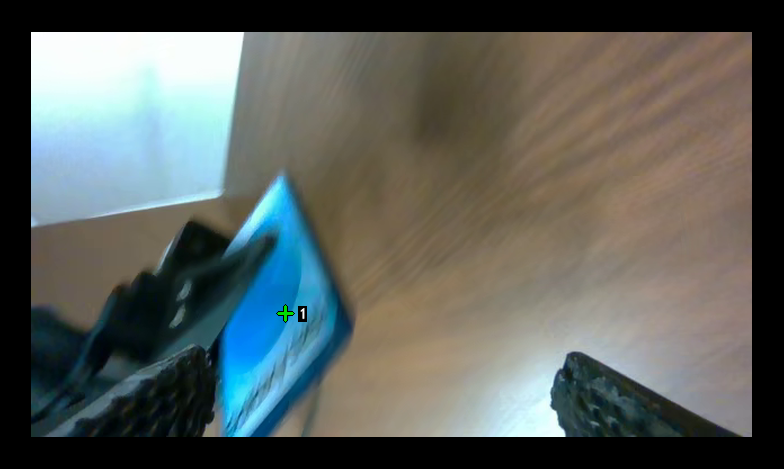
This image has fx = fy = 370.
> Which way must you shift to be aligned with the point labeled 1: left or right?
Left
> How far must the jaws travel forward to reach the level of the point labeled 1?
Around 0.054 m
